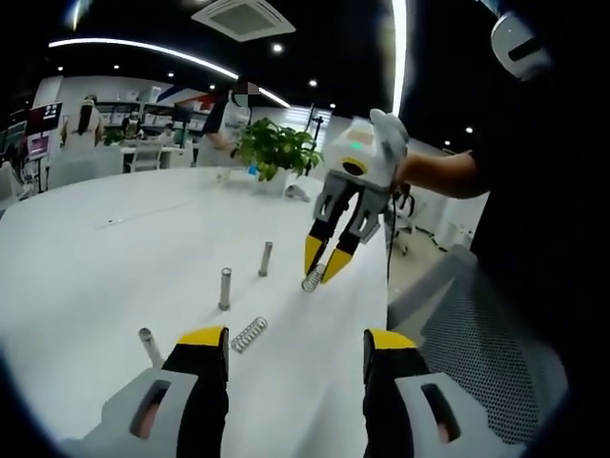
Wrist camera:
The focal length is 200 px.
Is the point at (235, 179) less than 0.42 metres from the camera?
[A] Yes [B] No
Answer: [B]
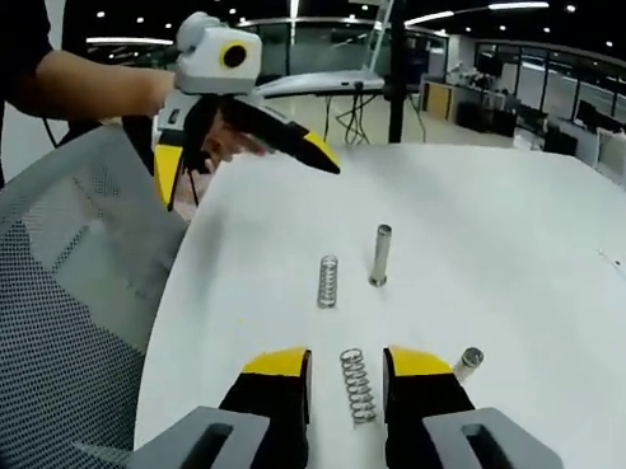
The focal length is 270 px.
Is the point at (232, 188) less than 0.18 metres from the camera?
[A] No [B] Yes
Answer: [A]
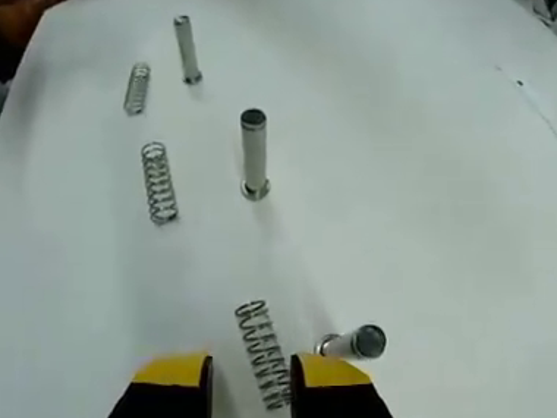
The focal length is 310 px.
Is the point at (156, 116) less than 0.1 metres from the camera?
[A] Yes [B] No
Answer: [B]
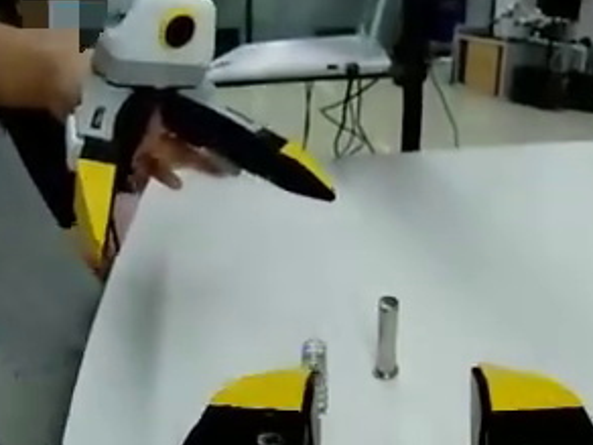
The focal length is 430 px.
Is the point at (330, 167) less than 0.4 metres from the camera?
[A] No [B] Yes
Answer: [A]
